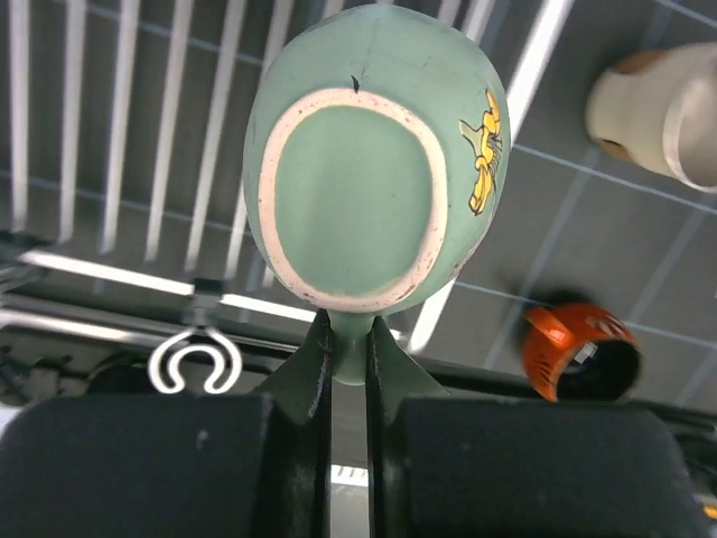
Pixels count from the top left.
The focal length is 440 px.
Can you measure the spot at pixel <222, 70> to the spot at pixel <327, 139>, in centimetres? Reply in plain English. Between the spot at pixel <222, 70> and the spot at pixel <327, 139>, the distance is 21 centimetres.
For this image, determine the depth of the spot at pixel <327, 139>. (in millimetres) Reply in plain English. The range from the camera to the spot at pixel <327, 139> is 94 millimetres.
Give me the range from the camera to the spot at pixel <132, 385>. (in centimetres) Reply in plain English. Looking through the camera, the spot at pixel <132, 385> is about 31 centimetres away.
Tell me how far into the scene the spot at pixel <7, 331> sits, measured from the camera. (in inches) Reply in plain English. The estimated depth of the spot at pixel <7, 331> from the camera is 12 inches.
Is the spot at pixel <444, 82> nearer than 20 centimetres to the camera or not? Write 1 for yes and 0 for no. 1
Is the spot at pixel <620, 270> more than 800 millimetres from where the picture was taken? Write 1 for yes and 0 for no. 0
